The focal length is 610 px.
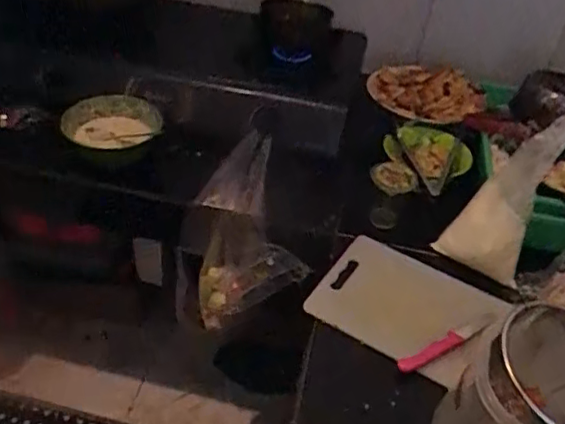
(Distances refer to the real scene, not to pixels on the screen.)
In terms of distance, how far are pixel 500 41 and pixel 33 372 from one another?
1.493 metres

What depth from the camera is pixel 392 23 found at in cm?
132.2

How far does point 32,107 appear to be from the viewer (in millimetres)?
1198

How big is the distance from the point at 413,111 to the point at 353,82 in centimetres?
15.7

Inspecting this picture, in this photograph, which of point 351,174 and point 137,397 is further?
point 137,397

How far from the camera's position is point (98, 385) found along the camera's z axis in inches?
63.02

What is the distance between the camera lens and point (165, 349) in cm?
158.0

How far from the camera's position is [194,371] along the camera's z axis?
1.597 meters

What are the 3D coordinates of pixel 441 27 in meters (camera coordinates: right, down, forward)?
(0.364, -0.423, 1.413)

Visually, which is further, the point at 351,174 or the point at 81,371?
the point at 81,371

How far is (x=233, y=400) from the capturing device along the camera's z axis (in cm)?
159.6

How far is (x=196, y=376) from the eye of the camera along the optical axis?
159.8 centimetres

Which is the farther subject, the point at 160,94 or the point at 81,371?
the point at 81,371

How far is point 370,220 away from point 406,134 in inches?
7.52

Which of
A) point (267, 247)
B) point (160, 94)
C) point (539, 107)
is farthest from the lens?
point (160, 94)

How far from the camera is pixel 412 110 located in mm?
1153

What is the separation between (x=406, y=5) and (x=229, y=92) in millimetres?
452

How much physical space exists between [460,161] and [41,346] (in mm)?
1443

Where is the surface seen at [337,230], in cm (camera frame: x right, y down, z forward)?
(9.1, 3.1, 101.5)

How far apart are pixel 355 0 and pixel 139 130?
1.623 feet

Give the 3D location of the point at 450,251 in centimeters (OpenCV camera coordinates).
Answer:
(26.3, 6.2, 96.6)

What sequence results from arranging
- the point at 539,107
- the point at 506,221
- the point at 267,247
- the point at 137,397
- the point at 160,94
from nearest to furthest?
the point at 506,221
the point at 267,247
the point at 539,107
the point at 160,94
the point at 137,397

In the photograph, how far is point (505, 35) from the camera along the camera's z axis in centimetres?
155.5
